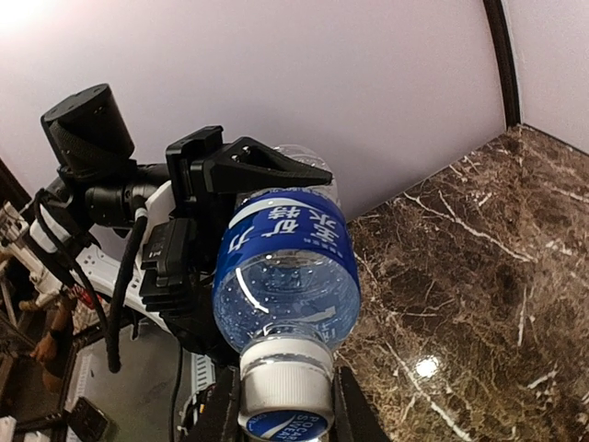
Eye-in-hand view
Q1. Let me know the depth of the surface at (425,216). Round it.
A1. Around 0.51 metres.

Q2. Let me know the depth of the surface at (264,398). Round it.
A2. Around 0.08 metres.

Q3. Let me know the depth of the surface at (515,213). Round it.
A3. Around 0.42 metres.

Q4. Let me know the depth of the surface at (144,50). Round it.
A4. Around 0.41 metres.

